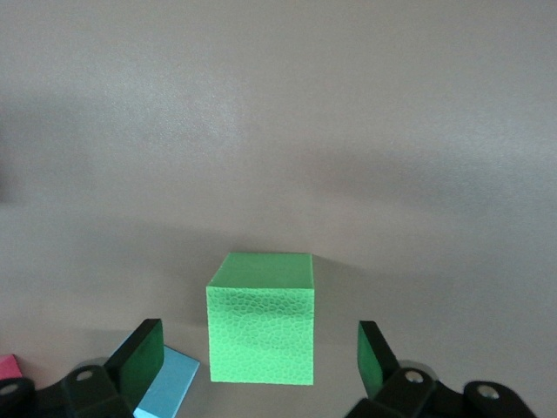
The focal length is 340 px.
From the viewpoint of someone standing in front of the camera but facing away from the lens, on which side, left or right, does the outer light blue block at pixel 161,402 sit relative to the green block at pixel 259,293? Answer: left
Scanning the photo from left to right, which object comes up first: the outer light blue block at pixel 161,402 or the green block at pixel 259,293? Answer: the outer light blue block
